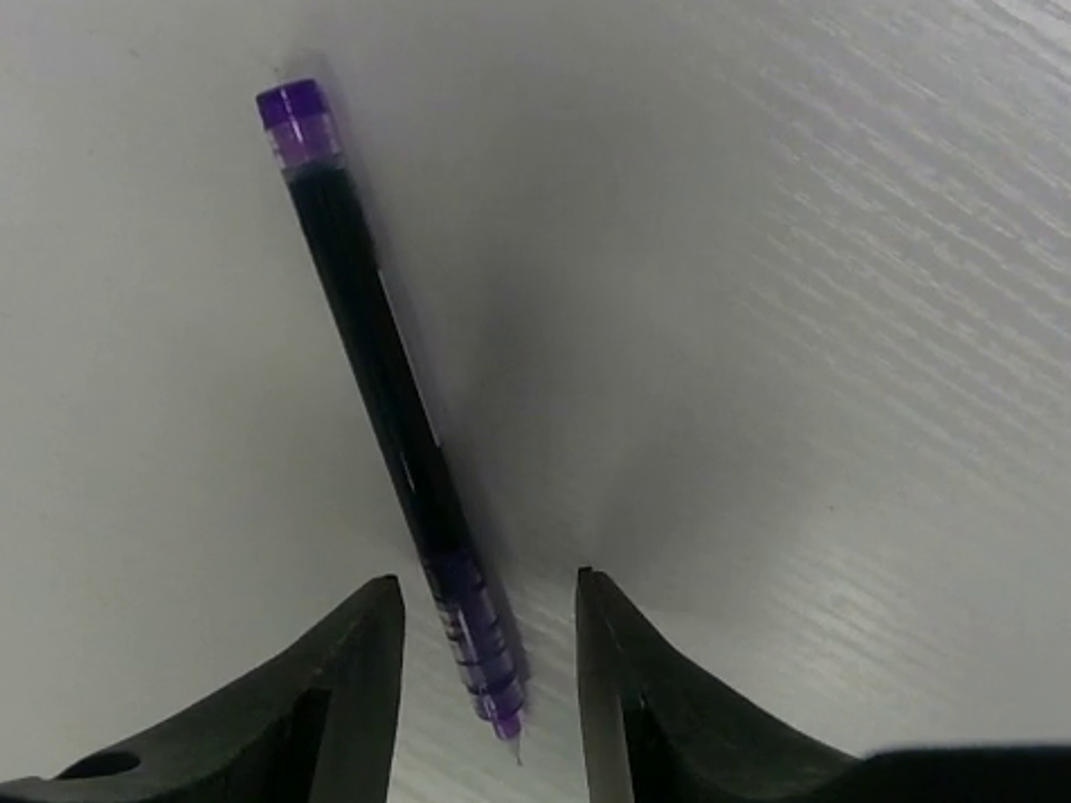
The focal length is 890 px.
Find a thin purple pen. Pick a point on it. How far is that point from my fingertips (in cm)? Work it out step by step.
Where the fingertips would meet: pixel (488, 591), depth ≈ 14.9 cm
Thin purple pen: pixel (298, 120), depth ≈ 12.7 cm
Ahead = object depth - fingertip depth = 12.7 - 14.9 = -2.2 cm
Right of the fingertips ≈ -2.7 cm
Down from the fingertips ≈ -7.0 cm
Total distance = √(ahead² + right² + down²) = √((-2.2)² + (-2.7)² + (-7.0)²) = 7.8 cm
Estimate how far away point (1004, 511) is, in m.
0.13
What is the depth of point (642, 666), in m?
0.10
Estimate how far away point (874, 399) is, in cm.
13.0
